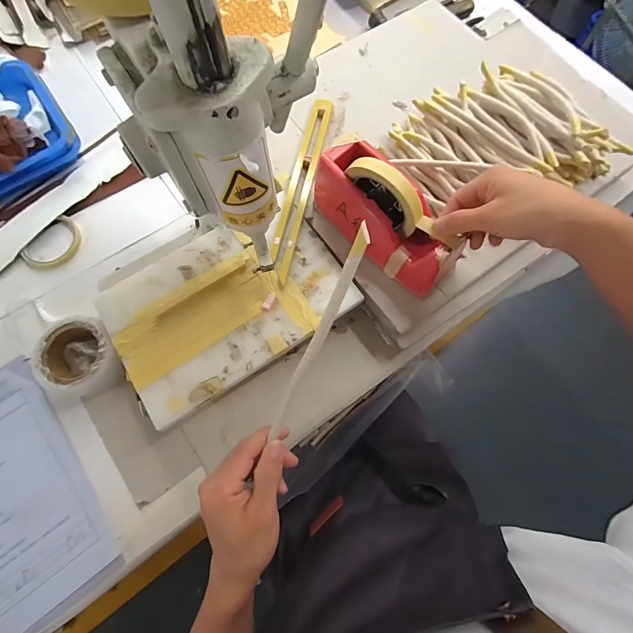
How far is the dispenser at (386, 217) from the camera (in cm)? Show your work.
Opposite edges: (321, 155), (450, 272)
Actual span ≈ 20.9 cm
Span in the image = √((450 − 321)² + (272 − 155)²) = 174 px
Focal length ≈ 350 px
Depth = focal length × actual span ÷ span in the image = 350 × 20.9 ÷ 174 = 42.0 cm
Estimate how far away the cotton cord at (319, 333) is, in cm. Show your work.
Opposite edges: (366, 230), (270, 442)
Actual span ≈ 18.2 cm
Span in the image = √((366 − 270)² + (442 − 230)²) = 233 px
Depth = focal length × actual span ÷ span in the image = 350 × 18.2 ÷ 233 = 27.3 cm
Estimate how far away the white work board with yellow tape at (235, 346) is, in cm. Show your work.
Opposite edges: (138, 394), (339, 266)
Actual span ≈ 31.3 cm
Span in the image = √((339 − 138)² + (394 − 266)²) = 238 px
Depth = focal length × actual span ÷ span in the image = 350 × 31.3 ÷ 238 = 46.0 cm
